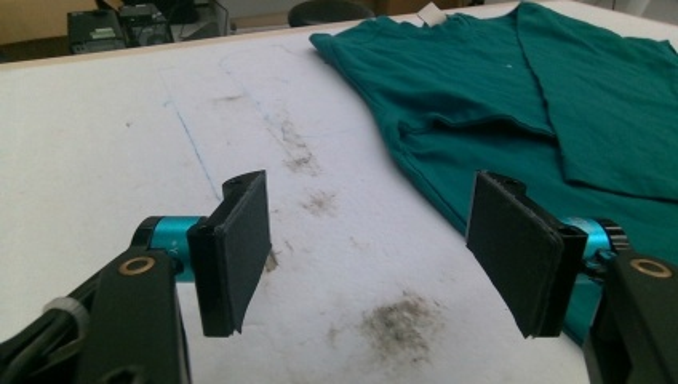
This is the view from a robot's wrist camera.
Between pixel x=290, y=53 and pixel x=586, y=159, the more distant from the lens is pixel x=290, y=53.
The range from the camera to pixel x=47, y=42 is 1639mm.
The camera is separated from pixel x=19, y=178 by 187mm.
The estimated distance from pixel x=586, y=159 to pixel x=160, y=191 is 252mm.
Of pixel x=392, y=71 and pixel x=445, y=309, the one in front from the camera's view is pixel x=445, y=309.
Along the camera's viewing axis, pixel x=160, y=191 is 184mm out.
